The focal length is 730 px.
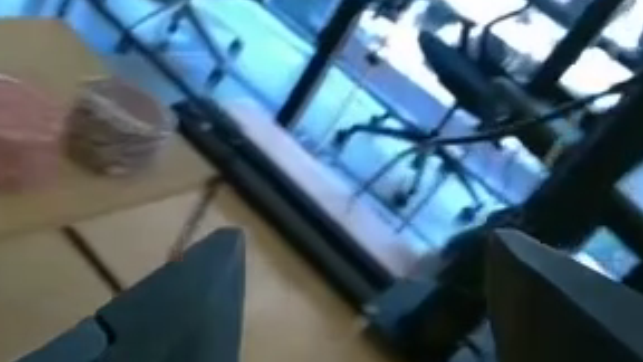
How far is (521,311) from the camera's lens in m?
0.093

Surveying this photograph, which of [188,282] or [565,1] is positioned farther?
[565,1]

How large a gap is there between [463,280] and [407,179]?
242.9 centimetres

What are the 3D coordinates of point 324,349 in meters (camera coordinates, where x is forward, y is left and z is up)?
(0.659, -0.002, -0.150)

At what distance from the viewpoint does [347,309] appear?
722mm

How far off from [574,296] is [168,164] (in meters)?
0.425

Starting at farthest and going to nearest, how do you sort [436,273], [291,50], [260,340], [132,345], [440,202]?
[291,50], [440,202], [436,273], [260,340], [132,345]

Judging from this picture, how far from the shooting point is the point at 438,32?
10.672 feet

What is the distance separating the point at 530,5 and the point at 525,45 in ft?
0.724

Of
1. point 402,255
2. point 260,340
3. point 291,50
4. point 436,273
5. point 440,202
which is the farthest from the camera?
point 291,50

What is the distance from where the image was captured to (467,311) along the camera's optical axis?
0.671 m

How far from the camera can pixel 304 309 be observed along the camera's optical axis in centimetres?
68.7

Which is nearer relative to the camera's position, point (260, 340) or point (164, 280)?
point (164, 280)

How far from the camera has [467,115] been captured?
312.9 centimetres

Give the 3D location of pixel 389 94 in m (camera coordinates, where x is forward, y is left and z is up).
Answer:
(3.334, -0.311, 0.399)

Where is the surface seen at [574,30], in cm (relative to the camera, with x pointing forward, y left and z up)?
(112.4, -39.4, 23.5)

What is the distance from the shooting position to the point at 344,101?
3.261 metres

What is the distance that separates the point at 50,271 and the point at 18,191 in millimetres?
192

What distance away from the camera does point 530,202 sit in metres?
0.627

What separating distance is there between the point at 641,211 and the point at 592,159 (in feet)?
1.418

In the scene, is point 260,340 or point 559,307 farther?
point 260,340

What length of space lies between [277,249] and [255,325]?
0.396ft

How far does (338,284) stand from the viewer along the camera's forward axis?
2.420 feet
